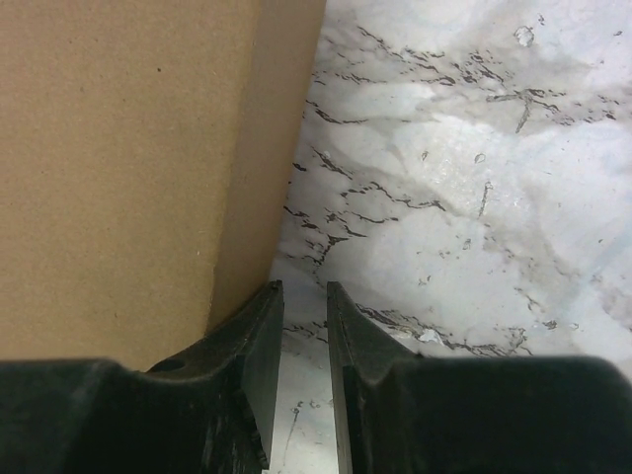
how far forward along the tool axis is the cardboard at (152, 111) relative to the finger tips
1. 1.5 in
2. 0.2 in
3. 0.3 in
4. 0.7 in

4.

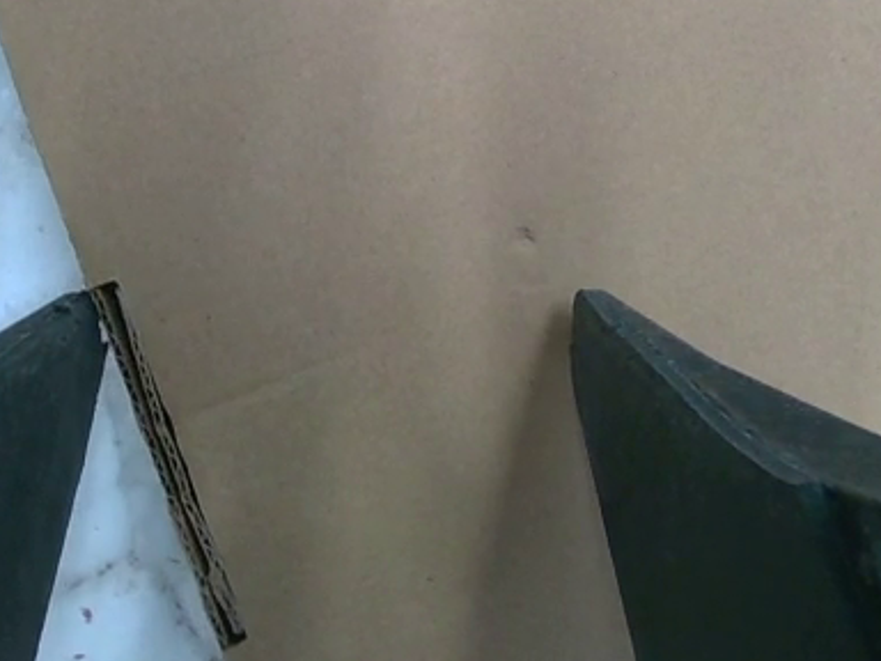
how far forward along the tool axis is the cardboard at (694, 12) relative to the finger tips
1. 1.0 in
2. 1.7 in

2.

